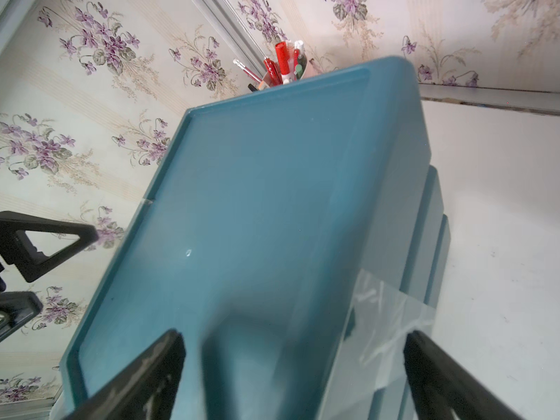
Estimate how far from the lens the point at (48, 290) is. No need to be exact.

In this image, the depth of the point at (48, 290) is roughly 56 cm.

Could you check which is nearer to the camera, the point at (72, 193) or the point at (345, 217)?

Of the point at (72, 193) and the point at (345, 217), the lower depth value goes to the point at (345, 217).

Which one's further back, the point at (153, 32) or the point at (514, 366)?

As for the point at (153, 32) and the point at (514, 366), the farther away is the point at (153, 32).

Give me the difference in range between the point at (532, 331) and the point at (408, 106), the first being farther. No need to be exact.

Measured from the camera, the point at (532, 331) sits behind the point at (408, 106) by 9 cm.

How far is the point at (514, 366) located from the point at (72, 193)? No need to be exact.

The straight-line distance between the point at (514, 366) and the point at (72, 193) is 74 cm.

